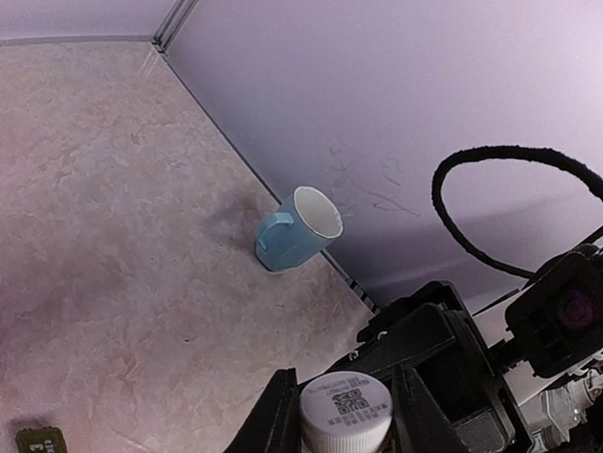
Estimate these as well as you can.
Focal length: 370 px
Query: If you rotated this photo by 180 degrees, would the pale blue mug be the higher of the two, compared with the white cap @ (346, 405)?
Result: No
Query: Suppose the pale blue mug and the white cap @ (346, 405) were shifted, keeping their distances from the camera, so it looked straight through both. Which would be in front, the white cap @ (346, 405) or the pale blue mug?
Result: The white cap
